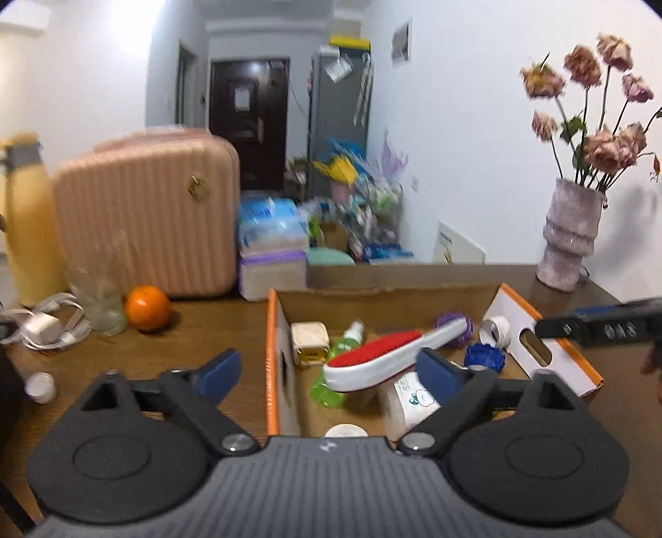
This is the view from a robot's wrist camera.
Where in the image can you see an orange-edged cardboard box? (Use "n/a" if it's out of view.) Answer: 271,343
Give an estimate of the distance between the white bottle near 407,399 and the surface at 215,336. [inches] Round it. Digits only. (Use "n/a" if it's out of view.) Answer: 10
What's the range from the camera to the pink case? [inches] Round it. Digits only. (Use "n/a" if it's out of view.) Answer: 14
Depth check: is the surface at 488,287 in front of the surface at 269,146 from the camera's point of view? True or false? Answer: True.
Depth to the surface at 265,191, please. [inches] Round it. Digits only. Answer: 178
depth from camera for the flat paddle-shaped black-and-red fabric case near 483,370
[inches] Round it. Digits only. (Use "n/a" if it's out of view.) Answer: n/a
